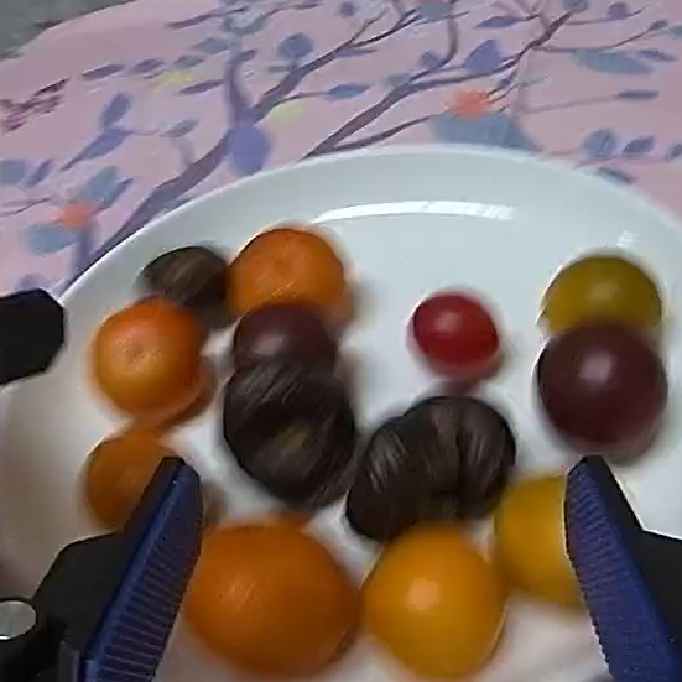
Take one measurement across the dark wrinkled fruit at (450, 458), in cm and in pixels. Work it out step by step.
True size ≈ 4.6 cm
Opposite edges: (351, 483), (514, 442)
Size in the image = √((514 − 351)² + (483 − 442)²) = 168 px
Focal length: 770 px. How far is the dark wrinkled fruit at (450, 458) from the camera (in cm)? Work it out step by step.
Distance = focal length × true size / size in the image = 770 × 4.6 / 168 = 21.1 cm
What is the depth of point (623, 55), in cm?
44.0
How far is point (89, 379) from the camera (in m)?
0.255
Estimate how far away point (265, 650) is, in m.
0.164
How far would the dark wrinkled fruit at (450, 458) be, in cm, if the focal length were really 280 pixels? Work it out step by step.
Distance = focal length × true size / size in the image = 280 × 4.6 / 168 = 7.7 cm
